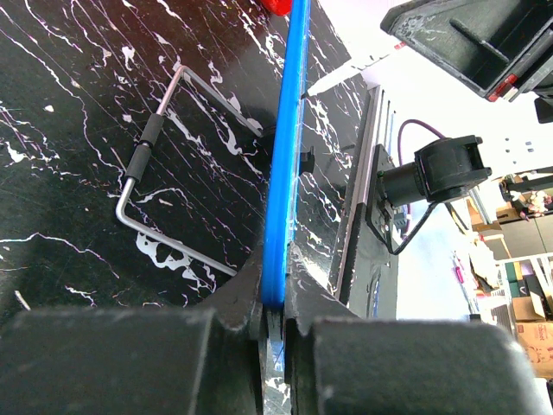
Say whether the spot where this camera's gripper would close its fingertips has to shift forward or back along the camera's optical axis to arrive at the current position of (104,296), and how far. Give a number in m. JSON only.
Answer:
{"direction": "forward", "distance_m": 0.044}

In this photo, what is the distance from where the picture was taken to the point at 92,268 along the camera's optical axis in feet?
0.63

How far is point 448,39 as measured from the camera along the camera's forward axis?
21.2 centimetres

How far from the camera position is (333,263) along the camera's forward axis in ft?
1.31

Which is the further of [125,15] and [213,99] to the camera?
[213,99]

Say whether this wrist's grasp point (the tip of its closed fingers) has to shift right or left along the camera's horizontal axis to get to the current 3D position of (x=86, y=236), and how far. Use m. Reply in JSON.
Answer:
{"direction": "left", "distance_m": 0.109}

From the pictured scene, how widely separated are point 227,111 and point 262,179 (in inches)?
2.89

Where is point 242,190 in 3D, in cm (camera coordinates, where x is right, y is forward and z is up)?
(-3.2, 30.9, 1.8)

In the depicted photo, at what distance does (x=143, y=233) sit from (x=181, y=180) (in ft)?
0.18

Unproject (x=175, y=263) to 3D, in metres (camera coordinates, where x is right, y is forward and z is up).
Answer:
(-0.071, 0.235, -0.037)

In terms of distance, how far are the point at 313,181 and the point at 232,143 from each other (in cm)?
13.3

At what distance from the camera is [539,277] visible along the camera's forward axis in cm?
316.6

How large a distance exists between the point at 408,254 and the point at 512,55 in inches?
16.95

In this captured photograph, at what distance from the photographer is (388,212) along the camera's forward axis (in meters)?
0.55

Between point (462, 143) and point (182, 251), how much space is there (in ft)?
1.36

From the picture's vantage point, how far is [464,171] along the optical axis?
45.9 centimetres

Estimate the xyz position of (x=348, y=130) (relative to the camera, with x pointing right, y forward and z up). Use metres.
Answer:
(0.114, 0.543, 0.128)

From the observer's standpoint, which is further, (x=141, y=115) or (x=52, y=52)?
(x=141, y=115)

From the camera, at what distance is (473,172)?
455mm

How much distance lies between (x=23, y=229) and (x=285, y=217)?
158 mm

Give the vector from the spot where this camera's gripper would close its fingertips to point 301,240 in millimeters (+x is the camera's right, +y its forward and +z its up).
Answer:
(27, 210, -13)

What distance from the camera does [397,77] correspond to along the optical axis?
73.2 centimetres

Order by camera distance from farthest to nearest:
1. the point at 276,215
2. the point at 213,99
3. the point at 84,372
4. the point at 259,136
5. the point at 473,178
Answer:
the point at 473,178 > the point at 259,136 > the point at 213,99 > the point at 276,215 > the point at 84,372

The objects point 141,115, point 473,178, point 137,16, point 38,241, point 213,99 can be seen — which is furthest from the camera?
point 473,178

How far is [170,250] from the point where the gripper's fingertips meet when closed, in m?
0.11

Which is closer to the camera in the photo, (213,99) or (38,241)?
(38,241)

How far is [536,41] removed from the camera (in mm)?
208
